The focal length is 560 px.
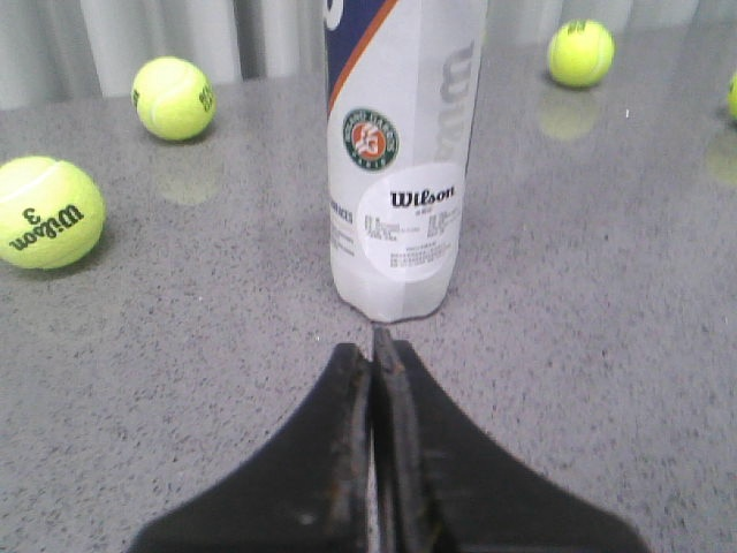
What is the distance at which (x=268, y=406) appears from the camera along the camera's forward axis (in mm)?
279

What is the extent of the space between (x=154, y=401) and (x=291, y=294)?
99 mm

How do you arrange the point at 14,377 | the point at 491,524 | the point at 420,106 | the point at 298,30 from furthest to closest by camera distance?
the point at 298,30, the point at 14,377, the point at 420,106, the point at 491,524

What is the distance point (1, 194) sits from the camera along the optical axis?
0.328 metres

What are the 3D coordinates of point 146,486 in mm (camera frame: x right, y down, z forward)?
(-96, 102, 246)

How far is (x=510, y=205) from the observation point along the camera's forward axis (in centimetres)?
42.4

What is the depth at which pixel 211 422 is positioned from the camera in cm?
27.2

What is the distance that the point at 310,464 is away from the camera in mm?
73

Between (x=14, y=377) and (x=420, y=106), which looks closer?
(x=420, y=106)

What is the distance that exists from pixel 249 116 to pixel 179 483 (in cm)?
38.6

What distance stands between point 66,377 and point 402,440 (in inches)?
10.54

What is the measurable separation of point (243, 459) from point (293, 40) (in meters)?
0.514

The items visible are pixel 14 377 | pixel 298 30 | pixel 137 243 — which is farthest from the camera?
pixel 298 30

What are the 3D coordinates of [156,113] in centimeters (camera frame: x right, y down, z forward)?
(-17.9, -11.5, 47.6)

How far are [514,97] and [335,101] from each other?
1.256 ft

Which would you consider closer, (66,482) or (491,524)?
(491,524)

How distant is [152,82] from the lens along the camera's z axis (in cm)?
47.1

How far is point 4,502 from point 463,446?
0.803ft

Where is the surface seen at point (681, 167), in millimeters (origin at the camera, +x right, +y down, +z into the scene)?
(256, -68, 469)

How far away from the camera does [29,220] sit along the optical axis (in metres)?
0.326

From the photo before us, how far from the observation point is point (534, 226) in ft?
1.319

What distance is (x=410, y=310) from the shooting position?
32.1cm

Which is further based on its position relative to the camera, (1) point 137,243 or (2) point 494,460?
(1) point 137,243
